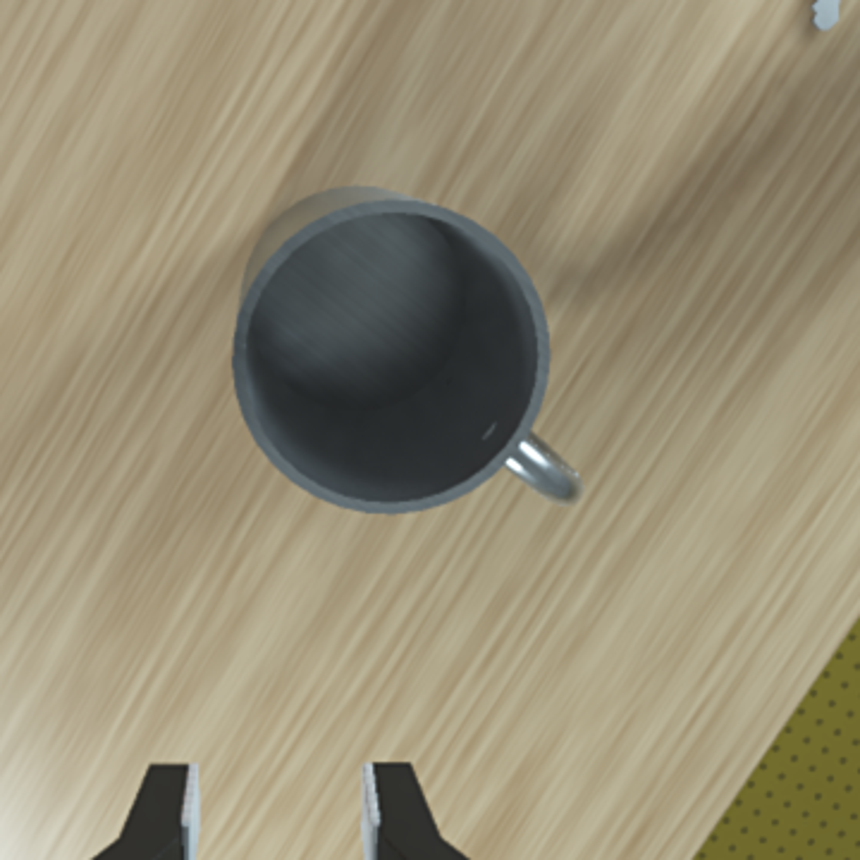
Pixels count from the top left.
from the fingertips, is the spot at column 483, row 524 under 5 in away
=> No.
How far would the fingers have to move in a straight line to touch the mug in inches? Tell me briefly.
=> The separation between the fingertips and the mug measures 9.7 in.
